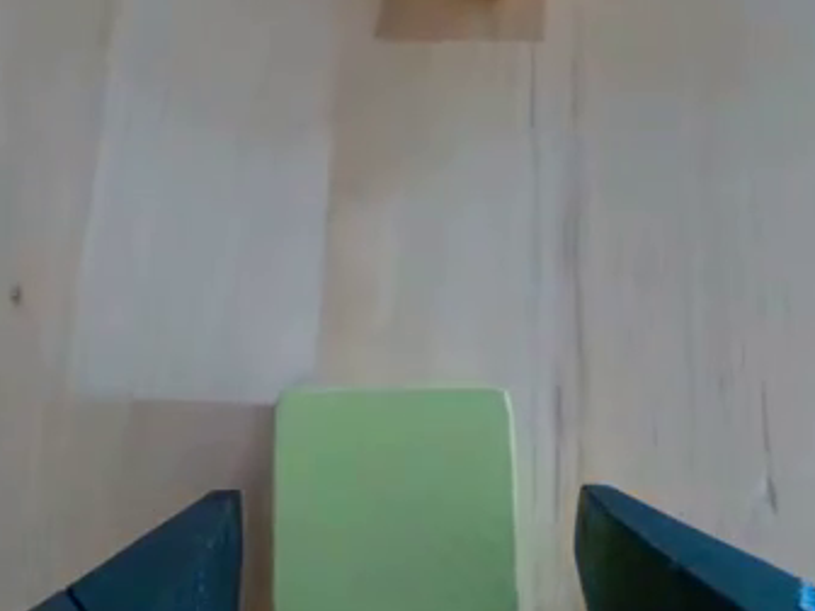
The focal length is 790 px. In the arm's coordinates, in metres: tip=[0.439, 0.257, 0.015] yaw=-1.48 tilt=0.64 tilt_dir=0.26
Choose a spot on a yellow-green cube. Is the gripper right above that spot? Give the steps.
Yellow-green cube: pixel (396, 510)
Spot straight below the gripper: (416, 518)
Gap right in the picture ~ -0.002 m
Gap up in the picture ~ 0.000 m
Picture right, in the arm's axes = (cos(yaw), sin(yaw)) = (cos(-1.48), sin(-1.48)) = (0.091, -0.996)
Picture up, in the arm's axes = (-sin(yaw), cos(yaw)) = (0.996, 0.091)
Move = gap right * picture right + gap up * picture up = -0.002 * (0.091, -0.996) + 0.000 * (0.996, 0.091) = (0.000, 0.002) m
Target = tip + move = (0.439, 0.257) + (0.000, 0.002) = (0.439, 0.259) m
Length of the move = sqrt(0.000**2 + 0.002**2) = 0.002 m
Lined up (within 0.02 m)? 0.002 < 0.02, so yes
